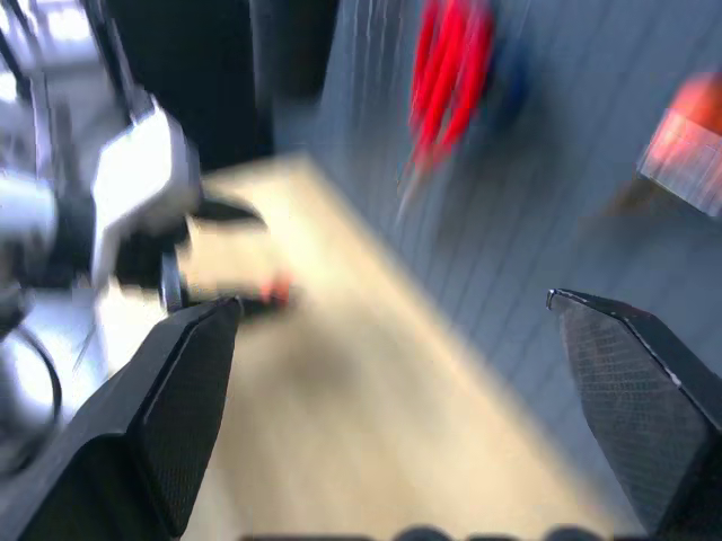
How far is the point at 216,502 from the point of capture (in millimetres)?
309

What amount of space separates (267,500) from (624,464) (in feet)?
0.94

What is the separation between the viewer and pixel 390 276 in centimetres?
46.9

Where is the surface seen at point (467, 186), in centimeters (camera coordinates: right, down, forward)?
(8.5, -6.4, 33.6)

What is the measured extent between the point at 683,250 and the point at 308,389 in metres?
0.28

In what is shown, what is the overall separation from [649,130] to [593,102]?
0.03 metres

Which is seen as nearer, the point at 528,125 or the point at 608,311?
the point at 608,311

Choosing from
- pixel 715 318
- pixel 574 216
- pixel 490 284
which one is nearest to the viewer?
pixel 715 318

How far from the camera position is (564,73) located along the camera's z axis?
23.2 centimetres

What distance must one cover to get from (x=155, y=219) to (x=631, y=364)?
0.788ft

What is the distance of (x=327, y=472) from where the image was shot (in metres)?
0.33

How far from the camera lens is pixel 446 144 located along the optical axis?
292mm

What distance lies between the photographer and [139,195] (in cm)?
22.6

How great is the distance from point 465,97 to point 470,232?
0.12 metres

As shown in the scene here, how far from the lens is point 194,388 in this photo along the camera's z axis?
7.8cm

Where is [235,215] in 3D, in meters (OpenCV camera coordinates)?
(-0.091, -0.042, 0.336)

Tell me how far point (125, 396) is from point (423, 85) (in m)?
0.27

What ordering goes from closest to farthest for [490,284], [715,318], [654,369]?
[654,369]
[715,318]
[490,284]

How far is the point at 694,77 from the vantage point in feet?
0.60

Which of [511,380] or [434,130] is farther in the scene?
[511,380]

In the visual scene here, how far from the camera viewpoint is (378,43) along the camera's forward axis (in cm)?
37.5

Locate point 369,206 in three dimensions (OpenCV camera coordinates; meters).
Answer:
(0.016, -0.072, 0.501)

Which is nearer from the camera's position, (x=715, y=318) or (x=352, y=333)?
(x=715, y=318)
